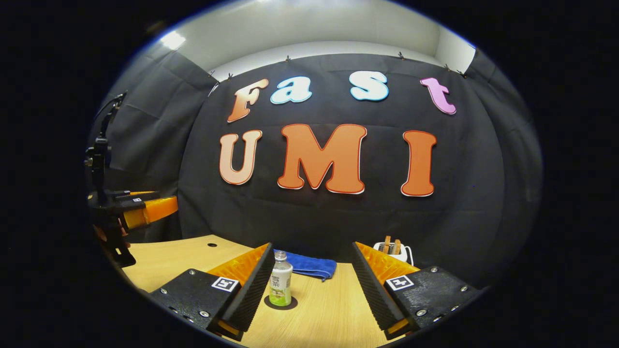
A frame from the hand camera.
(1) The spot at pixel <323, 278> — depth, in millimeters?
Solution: Roughly 431 mm.
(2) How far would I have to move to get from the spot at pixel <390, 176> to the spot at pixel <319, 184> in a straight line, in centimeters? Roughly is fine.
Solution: Roughly 26 cm.
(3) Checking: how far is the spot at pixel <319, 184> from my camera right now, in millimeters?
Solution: Roughly 552 mm.
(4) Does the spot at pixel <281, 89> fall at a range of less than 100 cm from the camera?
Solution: Yes.
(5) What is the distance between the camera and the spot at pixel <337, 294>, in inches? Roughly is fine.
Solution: Roughly 13 in.
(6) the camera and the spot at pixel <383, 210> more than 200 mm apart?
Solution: Yes.
